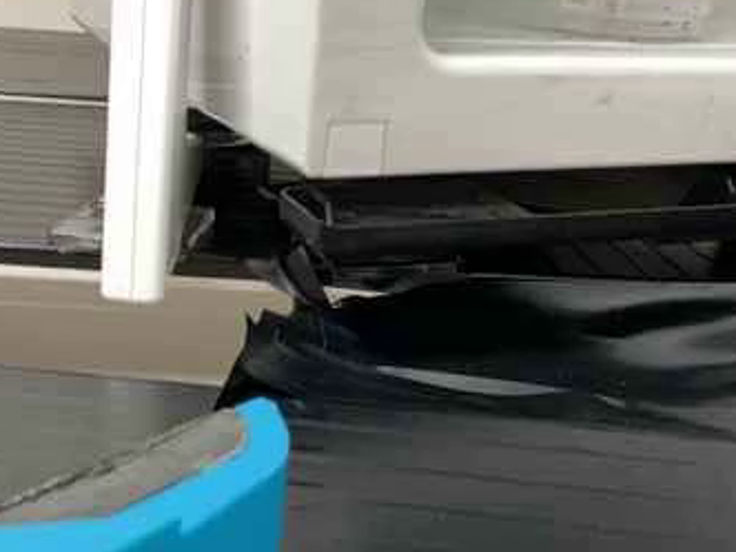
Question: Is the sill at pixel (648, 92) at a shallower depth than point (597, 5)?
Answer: yes

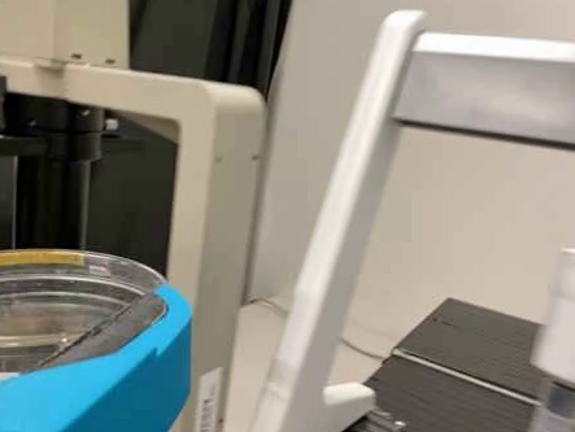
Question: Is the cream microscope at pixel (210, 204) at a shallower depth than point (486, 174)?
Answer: yes

